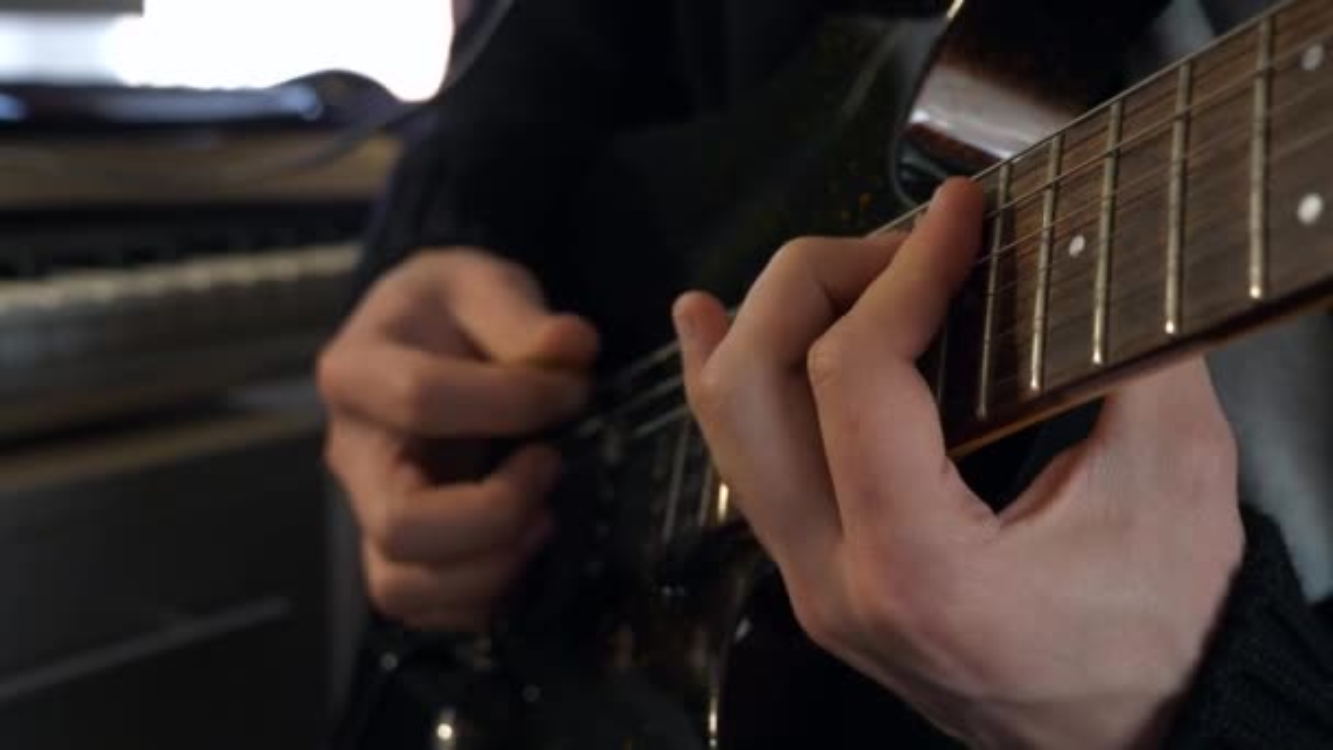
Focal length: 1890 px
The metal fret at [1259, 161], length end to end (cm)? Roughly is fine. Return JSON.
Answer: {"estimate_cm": 5}
